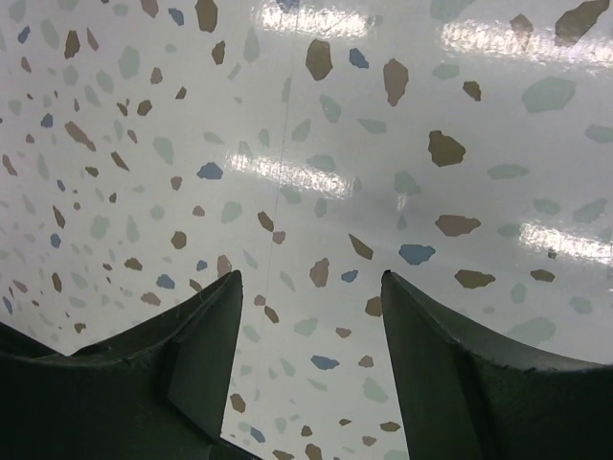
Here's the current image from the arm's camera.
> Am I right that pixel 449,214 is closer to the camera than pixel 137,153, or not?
Yes
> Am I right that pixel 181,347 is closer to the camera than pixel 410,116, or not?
Yes
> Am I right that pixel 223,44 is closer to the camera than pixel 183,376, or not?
No
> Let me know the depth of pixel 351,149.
About 20 cm
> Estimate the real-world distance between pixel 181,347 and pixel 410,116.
About 15 cm
